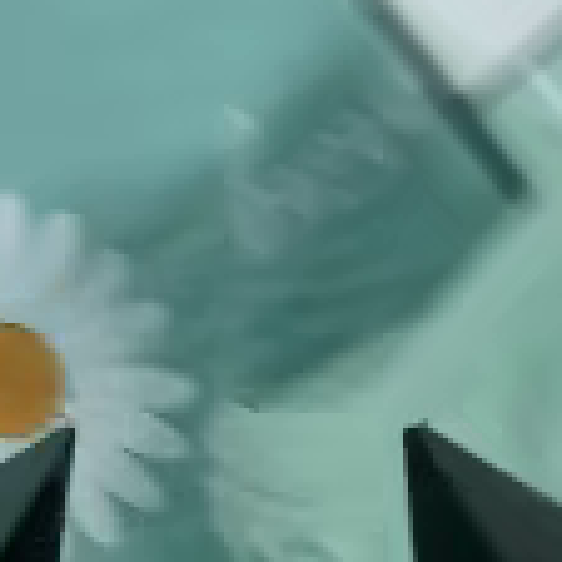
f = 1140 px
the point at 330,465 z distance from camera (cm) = 41.0
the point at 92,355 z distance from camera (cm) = 40.1
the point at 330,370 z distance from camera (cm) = 40.8
